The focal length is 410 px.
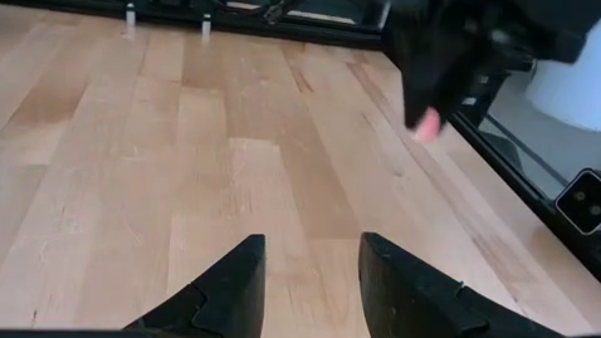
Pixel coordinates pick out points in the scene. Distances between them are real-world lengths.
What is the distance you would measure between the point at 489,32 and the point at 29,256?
319mm

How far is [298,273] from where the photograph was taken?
267 millimetres

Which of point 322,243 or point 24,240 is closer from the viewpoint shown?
point 24,240

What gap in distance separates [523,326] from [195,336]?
0.159 ft

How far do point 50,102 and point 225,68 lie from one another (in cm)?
21.2

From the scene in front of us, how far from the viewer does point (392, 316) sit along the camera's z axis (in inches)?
3.18

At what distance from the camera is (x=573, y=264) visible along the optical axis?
34.3cm

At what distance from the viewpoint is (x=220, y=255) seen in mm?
264

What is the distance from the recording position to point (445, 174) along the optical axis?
41.8 centimetres

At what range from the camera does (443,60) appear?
0.936 feet

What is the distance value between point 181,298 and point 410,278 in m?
0.042

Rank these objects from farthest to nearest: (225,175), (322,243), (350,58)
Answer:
(350,58) > (225,175) > (322,243)

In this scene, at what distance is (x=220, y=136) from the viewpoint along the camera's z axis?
0.382 m

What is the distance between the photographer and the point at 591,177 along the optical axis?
1.184 feet

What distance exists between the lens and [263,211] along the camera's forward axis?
309 millimetres

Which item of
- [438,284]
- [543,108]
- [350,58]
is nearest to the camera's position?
[438,284]

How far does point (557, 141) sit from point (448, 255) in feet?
9.557

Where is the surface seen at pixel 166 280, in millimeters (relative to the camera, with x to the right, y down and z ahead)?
(-81, 67, 237)

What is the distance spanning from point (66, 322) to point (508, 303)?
281 mm

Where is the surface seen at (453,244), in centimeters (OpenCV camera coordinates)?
(12.0, 6.0, 32.7)

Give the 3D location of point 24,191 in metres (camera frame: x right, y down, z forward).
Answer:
(-0.192, 0.016, 0.268)

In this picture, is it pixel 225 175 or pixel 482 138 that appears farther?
pixel 482 138

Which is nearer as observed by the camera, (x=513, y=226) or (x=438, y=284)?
(x=438, y=284)
